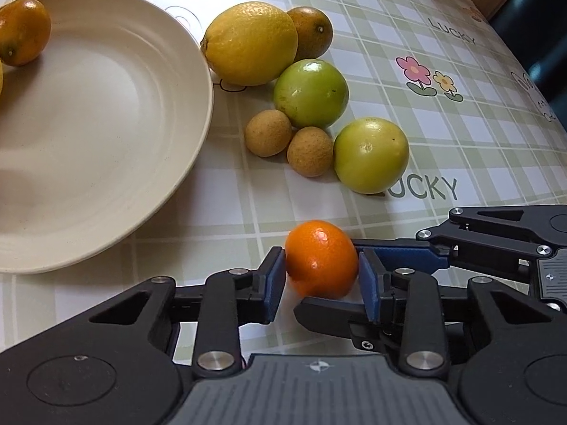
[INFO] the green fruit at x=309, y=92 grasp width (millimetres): 43
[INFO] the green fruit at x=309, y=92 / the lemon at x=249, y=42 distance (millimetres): 46
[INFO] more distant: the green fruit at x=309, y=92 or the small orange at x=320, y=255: green fruit
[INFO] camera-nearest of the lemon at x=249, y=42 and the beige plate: beige plate
